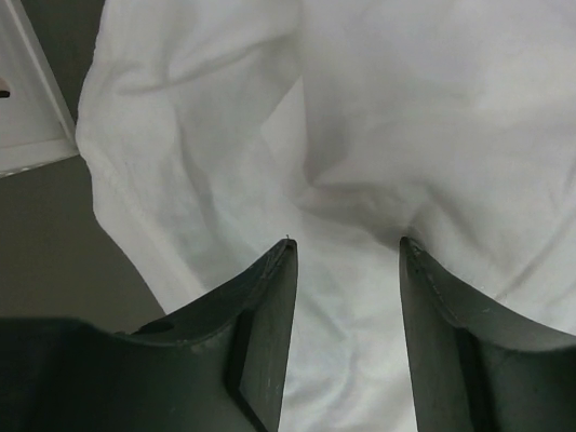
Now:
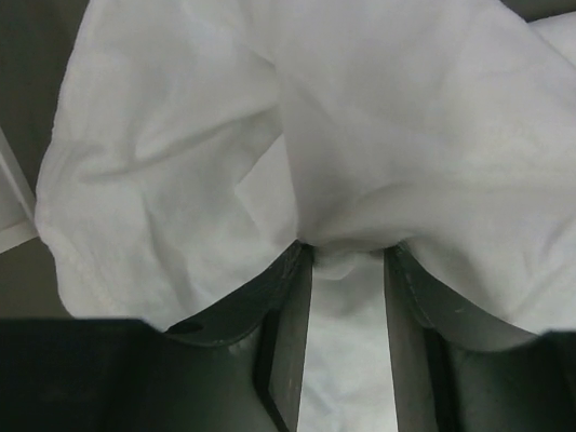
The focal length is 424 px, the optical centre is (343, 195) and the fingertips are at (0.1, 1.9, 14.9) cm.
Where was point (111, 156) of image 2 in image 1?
[147, 73]
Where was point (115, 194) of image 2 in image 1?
[150, 109]
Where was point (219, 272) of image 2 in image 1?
[241, 196]
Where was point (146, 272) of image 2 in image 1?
[177, 187]
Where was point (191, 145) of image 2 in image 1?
[223, 63]
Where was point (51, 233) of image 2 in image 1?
[89, 147]
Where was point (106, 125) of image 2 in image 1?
[143, 44]
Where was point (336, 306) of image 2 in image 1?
[347, 235]
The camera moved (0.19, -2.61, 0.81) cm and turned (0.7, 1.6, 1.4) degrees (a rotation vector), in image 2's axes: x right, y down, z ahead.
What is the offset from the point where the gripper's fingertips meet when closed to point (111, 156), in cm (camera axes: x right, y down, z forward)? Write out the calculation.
Same point in image 1: (147, 73)
Lens distortion: small
Corrected for the turn = (147, 73) rotated by (-0.7, -1.6, -1.4) degrees = (130, 82)
Parallax in y = 82 - 156 = -74 px
Pixels from centre = 82 - 195 = -113 px
Depth = (focal length * move down - pixels from centre * move ahead) / parallax = (424 * (-2.61) - (-113) * 0.81) / (-74) = (-1106.64 - (-91.53)) / (-74) = -1015.11 / (-74) = 13.7 cm
Right of the camera = (x - centre x) * depth / focal length = (111 - 343) * 13.7 / 424 = -7.5 cm
Down from the camera = (y - centre y) * depth / focal length = (156 - 195) * 13.7 / 424 = -1.3 cm
From the fingertips = (right, down, depth) - fingertips = (-7.5, -1.3, 13.7) - (0.1, 1.9, 14.9) = (-7.6, -3.2, -1.2) cm
Is that point where the fingertips would close? no
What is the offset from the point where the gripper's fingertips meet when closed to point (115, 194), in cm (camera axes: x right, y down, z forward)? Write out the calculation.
Same point in image 1: (150, 109)
Lens distortion: small
Corrected for the turn = (150, 109) rotated by (-0.7, -1.6, -1.4) degrees = (134, 118)
Parallax in y = 118 - 194 = -76 px
Pixels from centre = 118 - 195 = -77 px
Depth = (focal length * move down - pixels from centre * move ahead) / parallax = (424 * (-2.61) - (-77) * 0.81) / (-76) = (-1106.64 - (-62.37)) / (-76) = -1044.27 / (-76) = 13.7 cm
Right of the camera = (x - centre x) * depth / focal length = (115 - 343) * 13.7 / 424 = -7.4 cm
Down from the camera = (y - centre y) * depth / focal length = (194 - 195) * 13.7 / 424 = 0.0 cm
From the fingertips = (right, down, depth) - fingertips = (-7.4, 0.0, 13.7) - (0.1, 1.9, 14.9) = (-7.5, -1.9, -1.2) cm
Is that point where the fingertips would close? no
